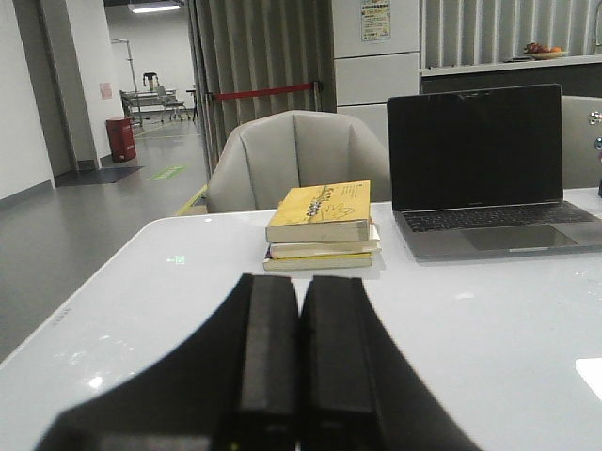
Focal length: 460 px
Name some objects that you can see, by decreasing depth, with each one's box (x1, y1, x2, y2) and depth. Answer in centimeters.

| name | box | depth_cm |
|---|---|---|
| gray office chair | [206, 111, 390, 212] | 121.0 |
| gray office chair | [562, 96, 602, 189] | 104.8 |
| laptop | [387, 85, 602, 259] | 83.5 |
| yellow book | [266, 180, 371, 242] | 68.5 |
| yellow book | [263, 251, 372, 271] | 64.7 |

